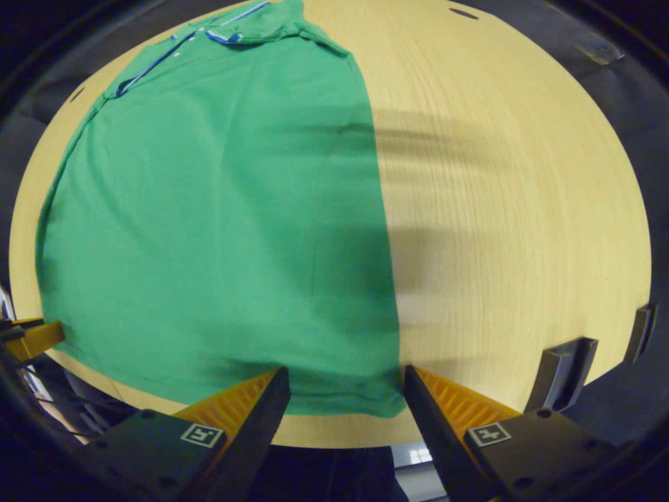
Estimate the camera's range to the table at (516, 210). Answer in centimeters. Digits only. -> 12.8
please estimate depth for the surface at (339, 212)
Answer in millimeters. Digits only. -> 130
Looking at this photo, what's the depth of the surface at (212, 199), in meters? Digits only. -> 0.133
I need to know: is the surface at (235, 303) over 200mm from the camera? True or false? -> false
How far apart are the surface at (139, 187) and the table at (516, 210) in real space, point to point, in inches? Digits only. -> 10.0
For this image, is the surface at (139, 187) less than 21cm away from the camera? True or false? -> true
